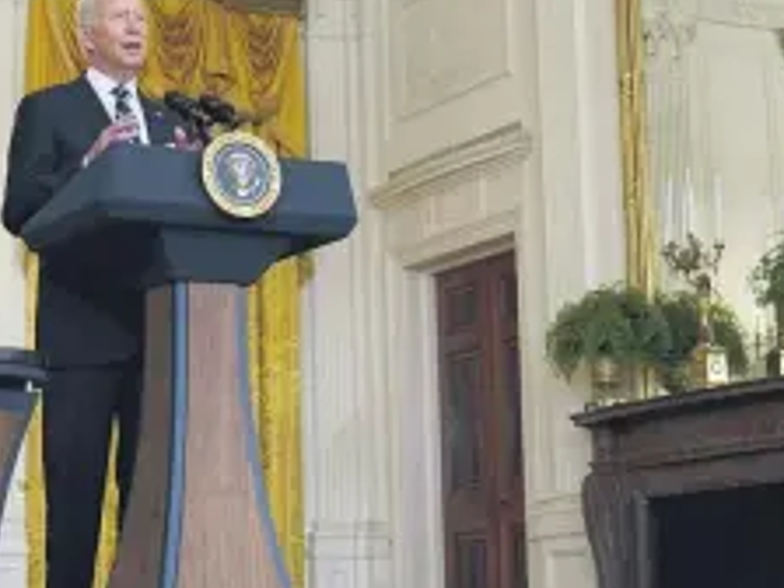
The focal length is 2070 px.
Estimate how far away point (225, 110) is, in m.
3.367
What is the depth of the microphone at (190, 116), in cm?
337.9
